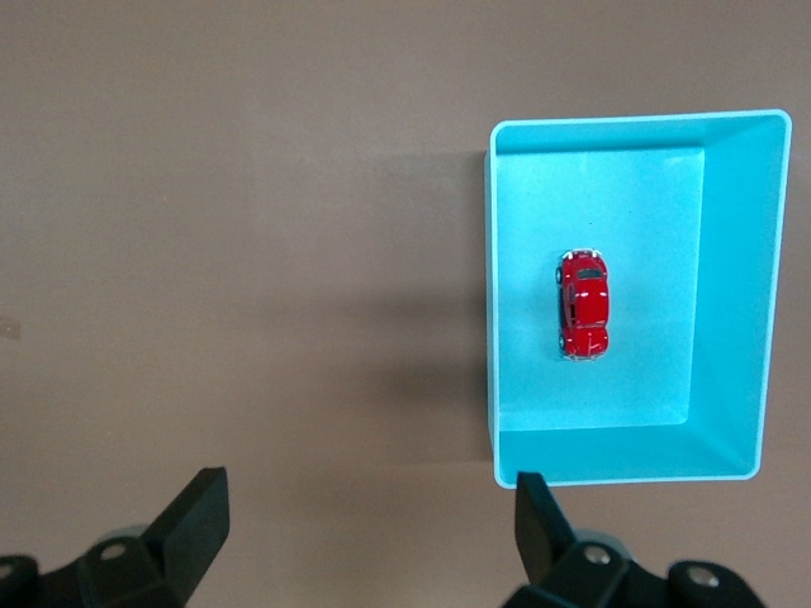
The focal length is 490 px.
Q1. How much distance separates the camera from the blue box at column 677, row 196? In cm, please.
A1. It's 49.3 cm away.

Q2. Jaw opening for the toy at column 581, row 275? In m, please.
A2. Close to 0.044 m.

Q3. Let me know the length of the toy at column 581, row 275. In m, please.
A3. 0.110 m or so.

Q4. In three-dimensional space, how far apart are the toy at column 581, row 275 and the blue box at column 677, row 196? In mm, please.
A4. roughly 132 mm

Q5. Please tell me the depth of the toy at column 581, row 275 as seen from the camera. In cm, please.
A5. Close to 47.7 cm.

